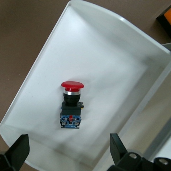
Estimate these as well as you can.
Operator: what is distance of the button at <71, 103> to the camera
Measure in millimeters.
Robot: 232
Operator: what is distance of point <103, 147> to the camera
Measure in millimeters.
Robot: 283
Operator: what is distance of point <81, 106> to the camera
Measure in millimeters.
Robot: 233
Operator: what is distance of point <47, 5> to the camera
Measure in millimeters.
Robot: 358
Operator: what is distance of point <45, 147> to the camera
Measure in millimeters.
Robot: 269
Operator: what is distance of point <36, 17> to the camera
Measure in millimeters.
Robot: 361
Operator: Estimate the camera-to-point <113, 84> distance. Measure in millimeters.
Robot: 263
